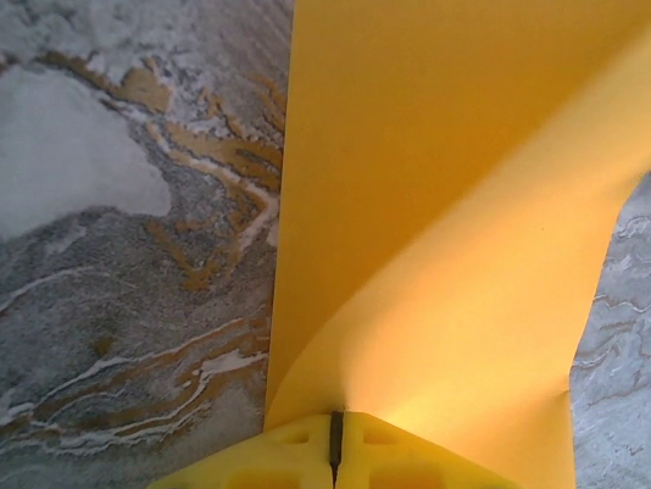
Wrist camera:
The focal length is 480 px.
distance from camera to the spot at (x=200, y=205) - 6.3 cm
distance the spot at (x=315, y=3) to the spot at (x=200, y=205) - 3.0 cm
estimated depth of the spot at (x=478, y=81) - 7.5 cm
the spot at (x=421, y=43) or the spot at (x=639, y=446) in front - the spot at (x=421, y=43)
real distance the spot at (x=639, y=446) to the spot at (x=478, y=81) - 20.2 cm
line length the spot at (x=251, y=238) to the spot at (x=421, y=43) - 3.7 cm
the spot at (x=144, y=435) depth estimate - 7.0 cm
